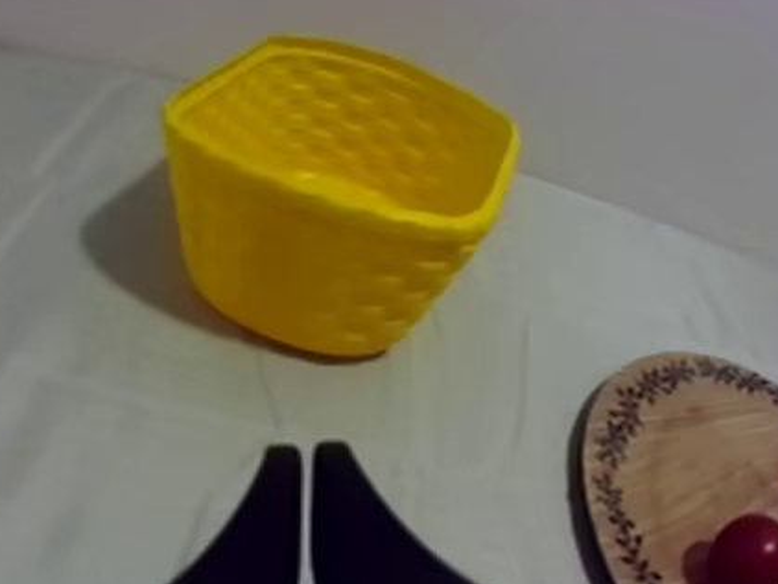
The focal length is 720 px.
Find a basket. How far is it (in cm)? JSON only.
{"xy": [323, 229], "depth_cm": 35.5}
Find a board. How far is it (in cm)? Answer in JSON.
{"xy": [675, 468], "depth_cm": 40.7}
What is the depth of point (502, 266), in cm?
56.7
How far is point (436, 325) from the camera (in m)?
0.49
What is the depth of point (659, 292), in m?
0.59
